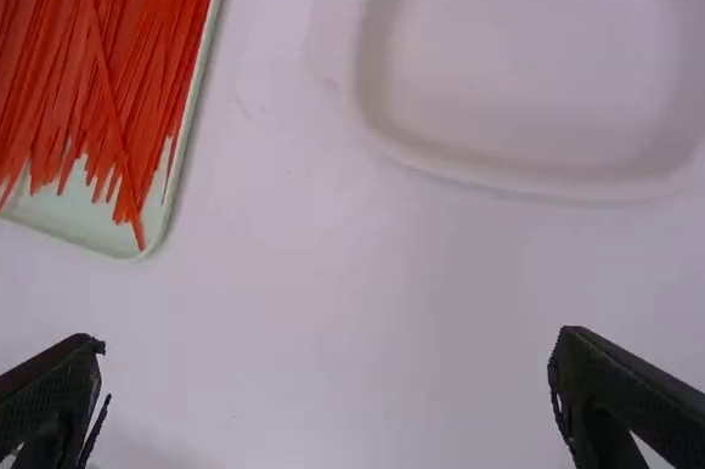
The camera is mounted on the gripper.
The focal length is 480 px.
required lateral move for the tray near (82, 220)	left
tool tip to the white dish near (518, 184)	184 mm
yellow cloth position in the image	no yellow cloth in view
